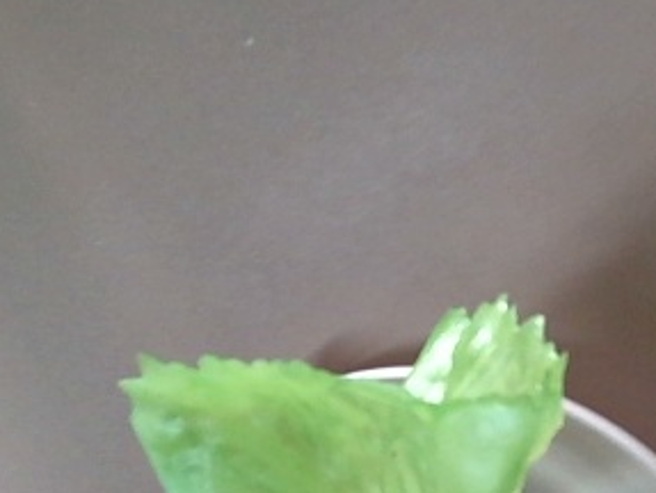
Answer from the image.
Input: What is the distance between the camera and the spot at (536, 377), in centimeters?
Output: The depth is 15.5 centimeters.
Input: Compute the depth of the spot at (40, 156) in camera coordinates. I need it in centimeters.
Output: It's 31.9 centimeters away.
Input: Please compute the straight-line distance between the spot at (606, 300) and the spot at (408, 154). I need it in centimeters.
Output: Straight line: 7.5 centimeters.
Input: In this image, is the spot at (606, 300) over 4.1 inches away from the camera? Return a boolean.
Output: true
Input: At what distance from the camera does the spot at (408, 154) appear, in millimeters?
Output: About 272 millimeters from the camera.
